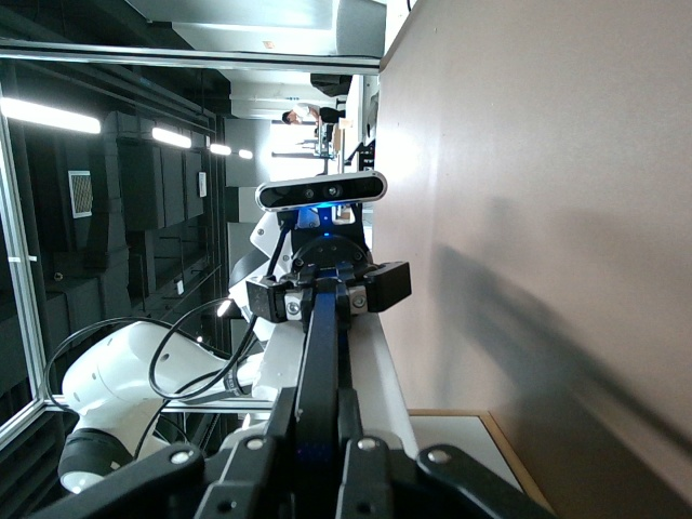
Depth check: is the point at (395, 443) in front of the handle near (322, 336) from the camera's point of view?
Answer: yes
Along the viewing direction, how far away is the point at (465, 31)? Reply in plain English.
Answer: The camera depth at the point at (465, 31) is 0.501 m.
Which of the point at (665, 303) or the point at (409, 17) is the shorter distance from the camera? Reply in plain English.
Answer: Of the point at (665, 303) and the point at (409, 17), the camera is closer to the point at (665, 303).
